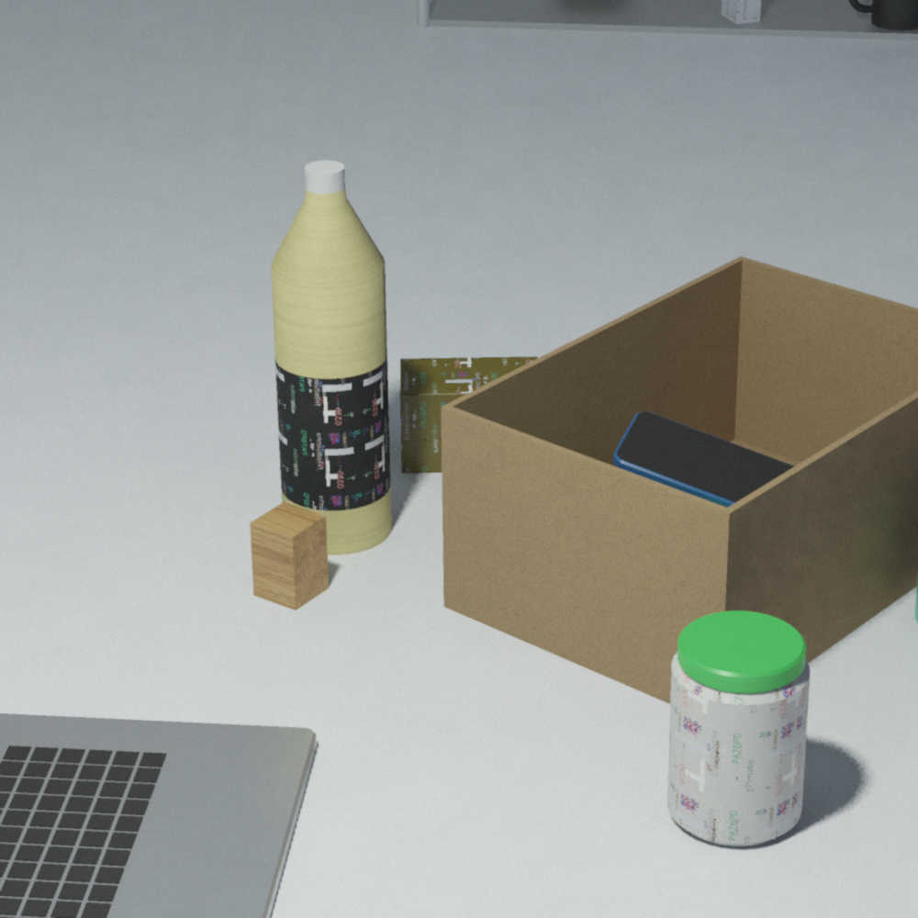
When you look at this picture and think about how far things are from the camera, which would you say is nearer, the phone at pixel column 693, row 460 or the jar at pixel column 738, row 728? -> Depth-wise, of the phone at pixel column 693, row 460 and the jar at pixel column 738, row 728, the nearer is the jar.
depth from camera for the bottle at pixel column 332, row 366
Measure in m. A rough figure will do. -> Judging by eye, the bottle at pixel column 332, row 366 is 1.9 m from the camera.
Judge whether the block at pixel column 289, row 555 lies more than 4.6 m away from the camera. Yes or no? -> no
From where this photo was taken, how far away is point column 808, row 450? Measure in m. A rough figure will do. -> Point column 808, row 450 is at a depth of 2.1 m.
